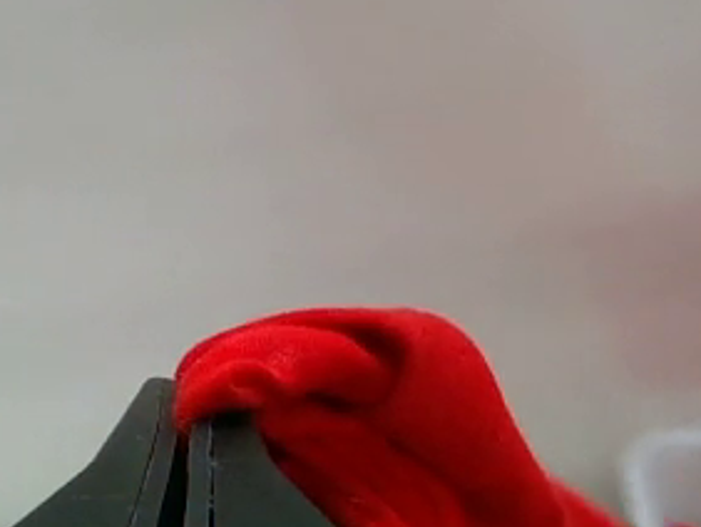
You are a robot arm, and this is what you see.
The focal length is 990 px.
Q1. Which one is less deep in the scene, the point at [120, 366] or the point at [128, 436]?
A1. the point at [128, 436]

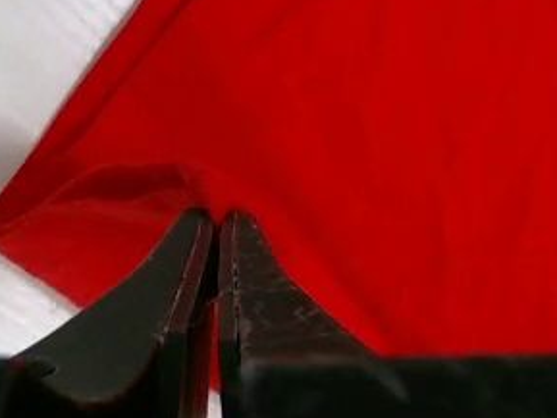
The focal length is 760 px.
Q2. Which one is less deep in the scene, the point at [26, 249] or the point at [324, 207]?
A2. the point at [26, 249]

